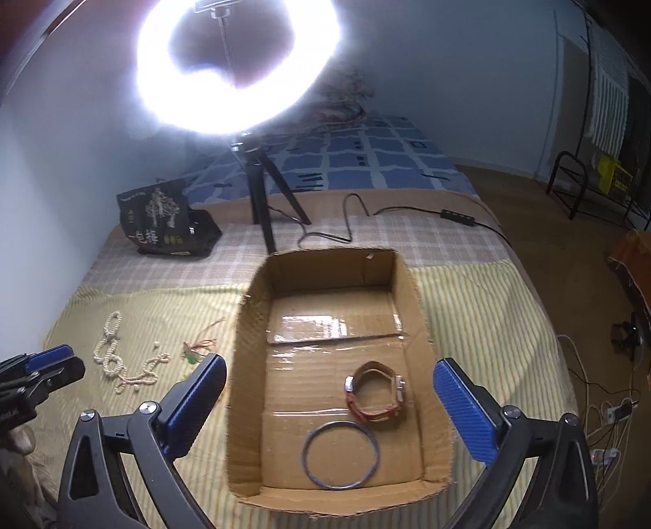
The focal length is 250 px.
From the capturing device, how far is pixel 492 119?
3.708 feet

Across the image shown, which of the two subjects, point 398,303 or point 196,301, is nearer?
point 398,303

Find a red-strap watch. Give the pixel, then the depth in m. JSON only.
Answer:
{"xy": [376, 396], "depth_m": 0.233}

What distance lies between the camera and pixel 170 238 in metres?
0.388

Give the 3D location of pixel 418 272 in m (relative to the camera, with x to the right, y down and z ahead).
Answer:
(0.130, -0.015, 0.343)

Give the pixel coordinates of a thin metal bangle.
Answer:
(341, 453)

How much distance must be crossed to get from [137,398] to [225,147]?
1087 mm

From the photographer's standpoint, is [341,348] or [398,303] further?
[398,303]

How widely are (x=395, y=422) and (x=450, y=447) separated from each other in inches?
2.84

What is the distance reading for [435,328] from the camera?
0.921ft

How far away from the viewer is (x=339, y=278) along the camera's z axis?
12.56 inches

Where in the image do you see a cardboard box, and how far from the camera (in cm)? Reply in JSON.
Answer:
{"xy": [244, 366], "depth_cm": 22.2}

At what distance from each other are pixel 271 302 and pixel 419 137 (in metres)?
0.974

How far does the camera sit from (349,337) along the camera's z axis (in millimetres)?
280

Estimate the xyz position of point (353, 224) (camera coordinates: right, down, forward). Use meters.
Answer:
(0.045, -0.103, 0.433)

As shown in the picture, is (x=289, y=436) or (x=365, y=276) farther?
(x=365, y=276)

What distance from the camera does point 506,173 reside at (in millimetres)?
1380

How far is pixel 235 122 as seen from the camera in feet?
0.886

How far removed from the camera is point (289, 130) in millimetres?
932

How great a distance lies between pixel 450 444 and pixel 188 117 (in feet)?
1.531
